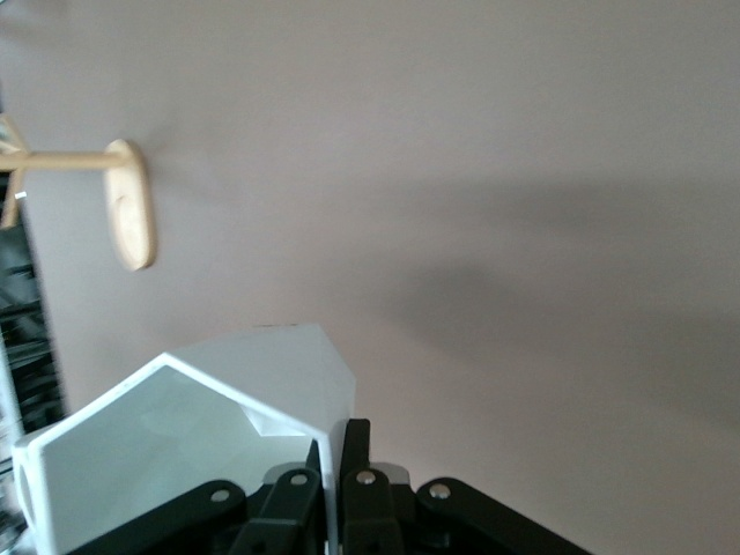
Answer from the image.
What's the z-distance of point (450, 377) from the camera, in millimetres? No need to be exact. 414 mm
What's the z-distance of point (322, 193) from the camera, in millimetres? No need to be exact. 473 mm
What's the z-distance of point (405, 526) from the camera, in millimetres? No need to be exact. 106 mm
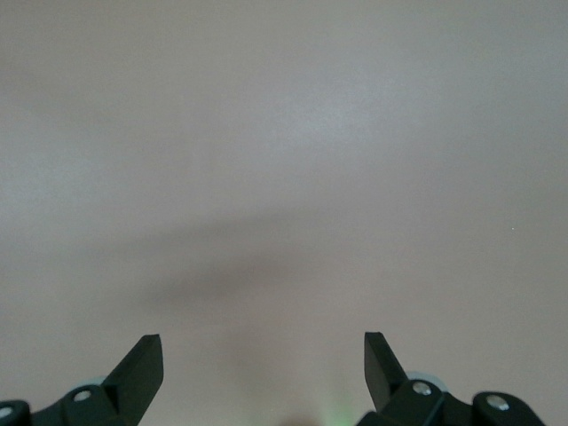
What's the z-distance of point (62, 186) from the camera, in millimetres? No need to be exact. 643 mm
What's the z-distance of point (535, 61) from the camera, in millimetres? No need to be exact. 596 mm
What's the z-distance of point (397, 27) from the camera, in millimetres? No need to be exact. 590 mm
